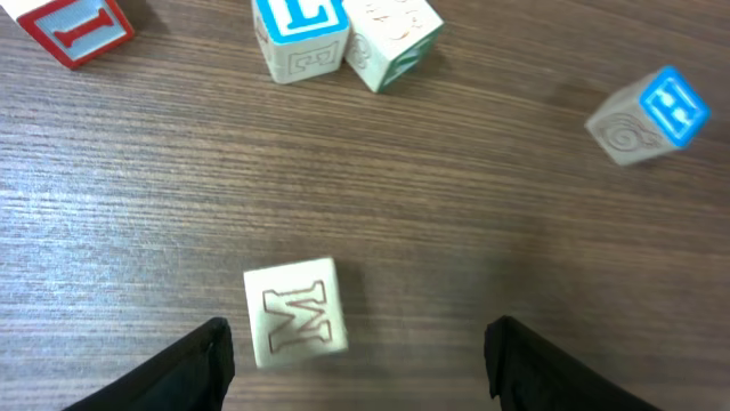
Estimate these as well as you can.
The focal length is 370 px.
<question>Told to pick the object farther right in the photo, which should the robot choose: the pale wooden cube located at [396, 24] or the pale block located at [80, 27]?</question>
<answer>The pale wooden cube.</answer>
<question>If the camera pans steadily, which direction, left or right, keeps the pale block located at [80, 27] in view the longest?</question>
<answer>Left.</answer>
